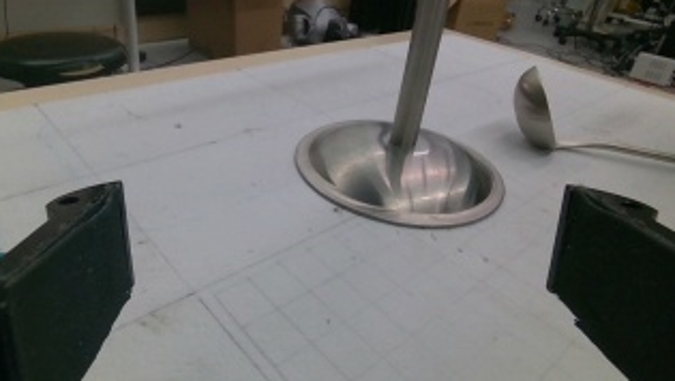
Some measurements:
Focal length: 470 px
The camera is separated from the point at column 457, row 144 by 38.2 centimetres.
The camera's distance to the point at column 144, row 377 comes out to 17.6 centimetres.
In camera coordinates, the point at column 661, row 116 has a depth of 54.2 centimetres.
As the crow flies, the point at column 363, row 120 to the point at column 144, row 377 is 27.4 centimetres.
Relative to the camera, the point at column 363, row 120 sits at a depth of 39.7 centimetres.
